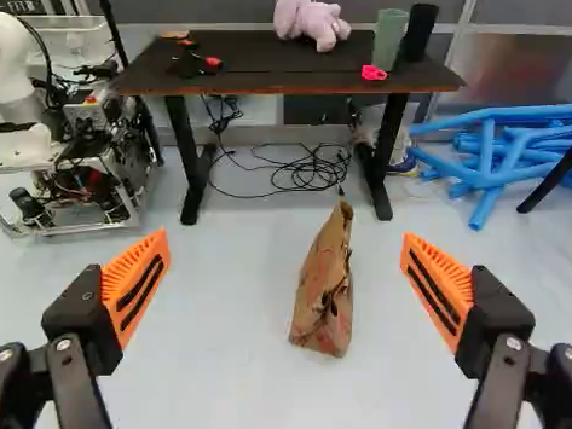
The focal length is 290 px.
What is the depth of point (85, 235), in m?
1.248
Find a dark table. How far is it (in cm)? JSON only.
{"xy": [250, 58], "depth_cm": 104.4}
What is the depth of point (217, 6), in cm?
130.8
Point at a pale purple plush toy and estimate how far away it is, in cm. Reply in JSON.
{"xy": [311, 18], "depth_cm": 108.9}
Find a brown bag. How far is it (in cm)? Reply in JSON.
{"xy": [324, 288], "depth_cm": 76.4}
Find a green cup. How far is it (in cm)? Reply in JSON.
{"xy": [390, 38], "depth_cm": 88.3}
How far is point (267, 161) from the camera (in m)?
1.659
